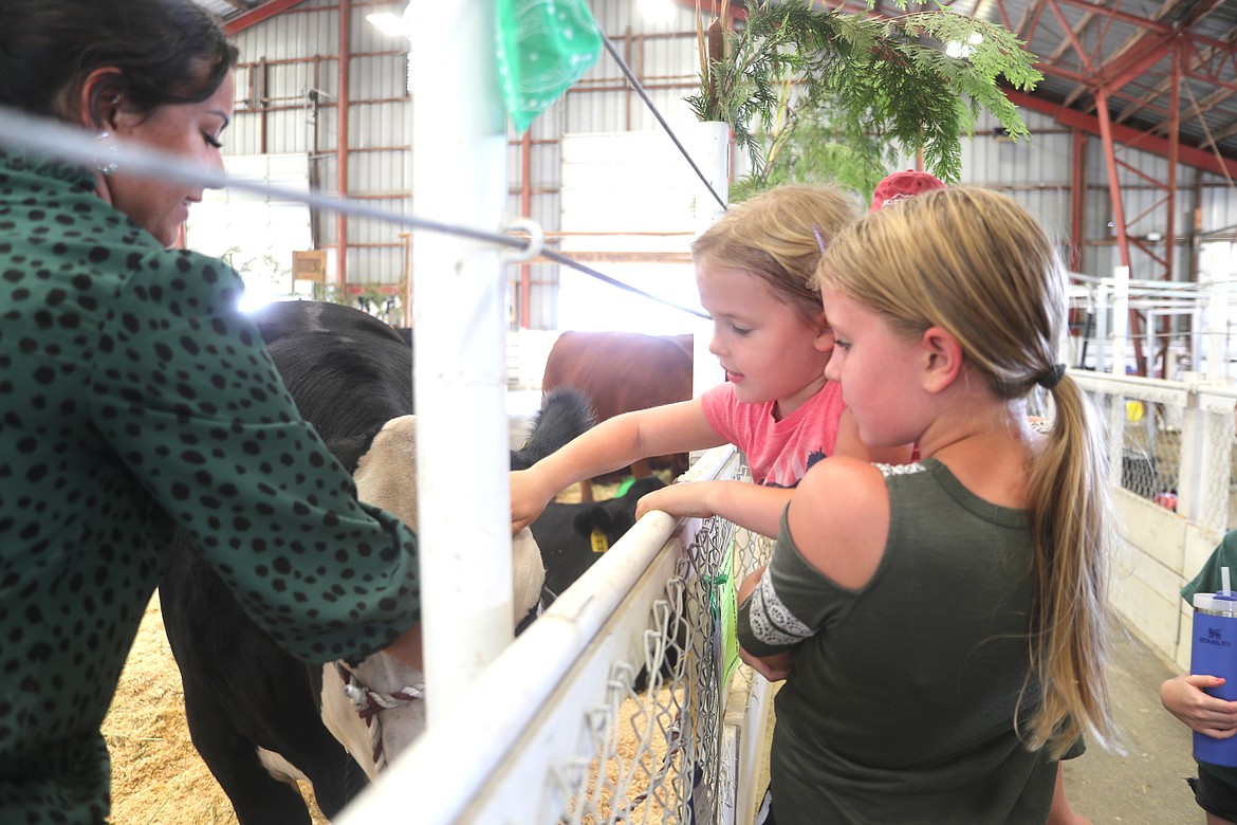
[request] What's the distance from my viewpoint to the white metal post @ column 704, row 218?
a. 15 ft b. 6 ft c. 9 ft d. 3 ft
[reply] c
